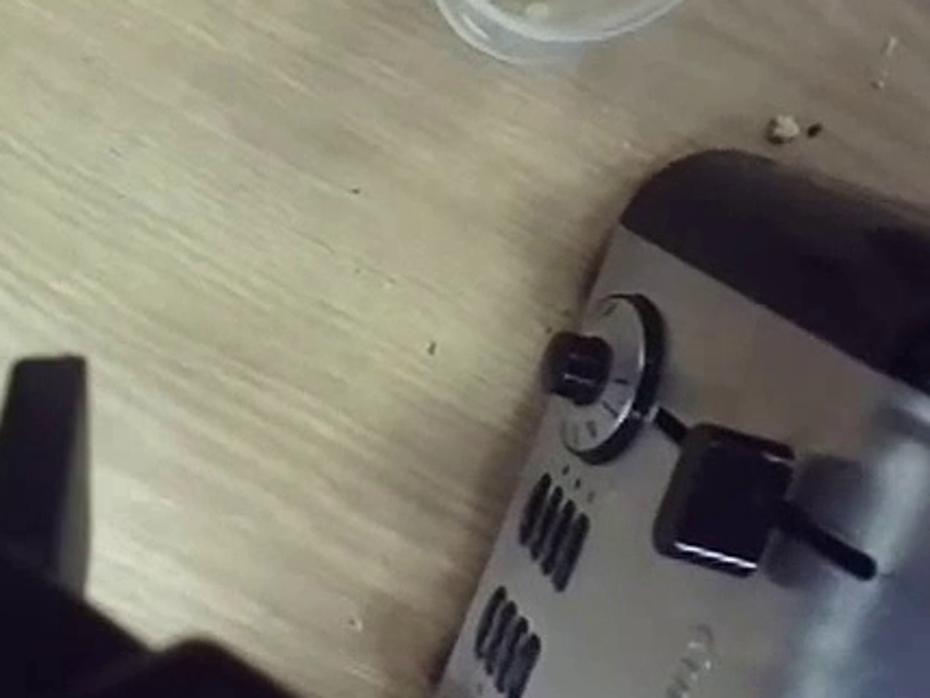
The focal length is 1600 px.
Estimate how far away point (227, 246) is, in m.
0.500
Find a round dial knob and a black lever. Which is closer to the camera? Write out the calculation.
Round dial knob: at (589, 370), depth ≈ 46.7 cm
Black lever: at (724, 501), depth ≈ 38.2 cm
Compare the depths: 38.2 < 46.7
Answer: black lever
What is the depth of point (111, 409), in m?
0.506
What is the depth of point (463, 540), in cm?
53.9
